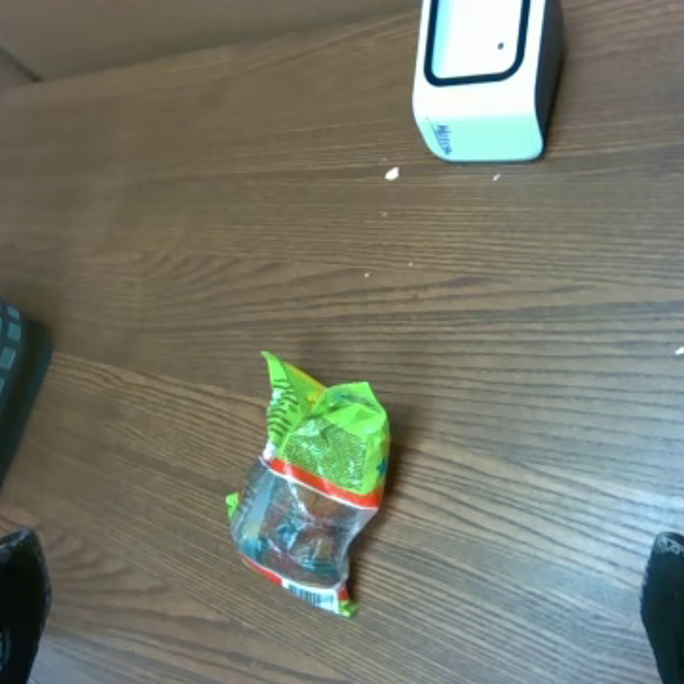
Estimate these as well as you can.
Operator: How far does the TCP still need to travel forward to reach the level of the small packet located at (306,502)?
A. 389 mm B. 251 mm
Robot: B
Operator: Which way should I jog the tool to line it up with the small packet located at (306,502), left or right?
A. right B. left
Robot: B
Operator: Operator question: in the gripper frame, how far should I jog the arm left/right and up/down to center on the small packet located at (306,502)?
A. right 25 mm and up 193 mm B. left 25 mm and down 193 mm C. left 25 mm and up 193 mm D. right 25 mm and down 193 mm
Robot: B
